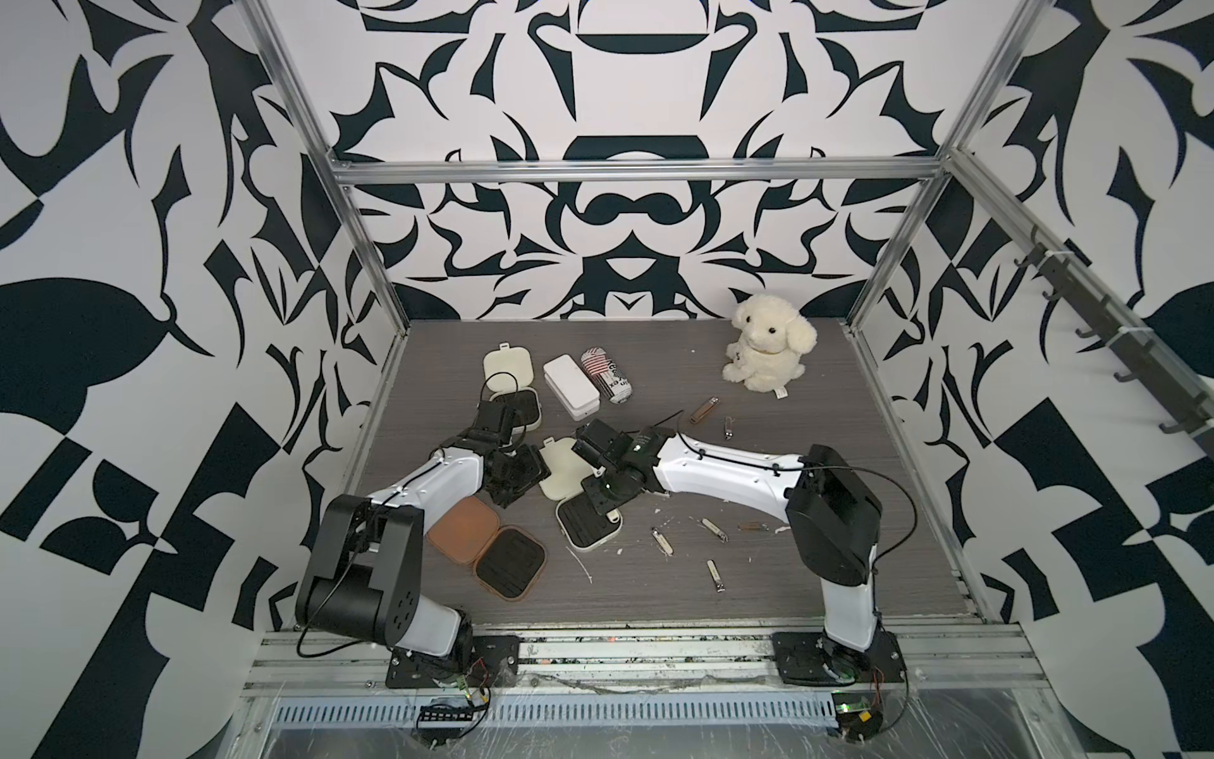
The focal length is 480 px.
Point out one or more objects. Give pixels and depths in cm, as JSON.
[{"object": "white rectangular box", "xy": [562, 373], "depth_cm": 106.4}, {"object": "cream case", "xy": [509, 369], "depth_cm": 111.3}, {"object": "flag pattern can", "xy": [596, 362], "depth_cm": 110.3}]
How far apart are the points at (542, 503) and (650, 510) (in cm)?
20.6
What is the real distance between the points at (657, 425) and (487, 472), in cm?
28.5
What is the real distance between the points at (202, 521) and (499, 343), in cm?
61.3
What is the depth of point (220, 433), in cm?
69.3
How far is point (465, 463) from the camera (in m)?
0.620
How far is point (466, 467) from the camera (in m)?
0.616
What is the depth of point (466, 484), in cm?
62.1
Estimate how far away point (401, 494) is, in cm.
51.1
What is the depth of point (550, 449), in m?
0.953
